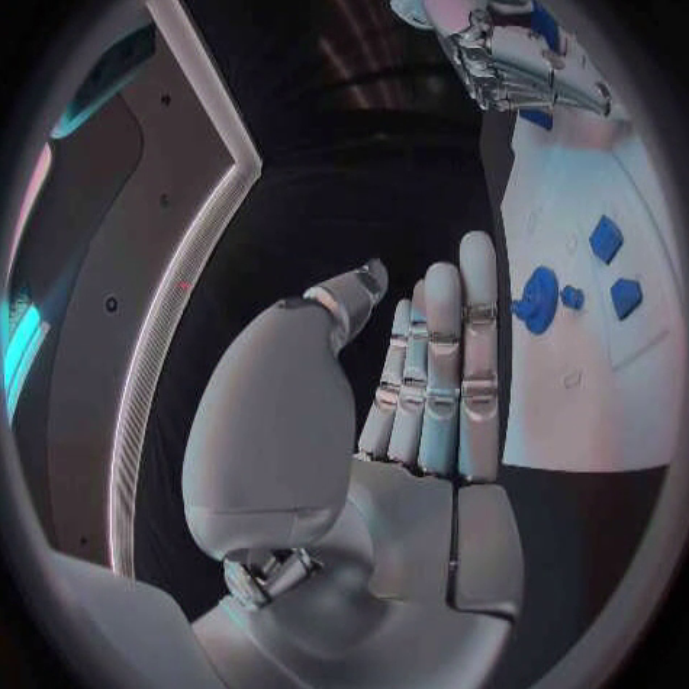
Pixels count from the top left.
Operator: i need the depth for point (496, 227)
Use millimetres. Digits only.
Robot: 318
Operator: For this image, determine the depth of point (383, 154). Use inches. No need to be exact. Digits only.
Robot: 36
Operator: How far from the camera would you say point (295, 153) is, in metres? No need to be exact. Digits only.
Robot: 1.20
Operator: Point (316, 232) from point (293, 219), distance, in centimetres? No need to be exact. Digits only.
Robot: 22
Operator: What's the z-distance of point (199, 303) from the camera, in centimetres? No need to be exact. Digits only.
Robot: 114
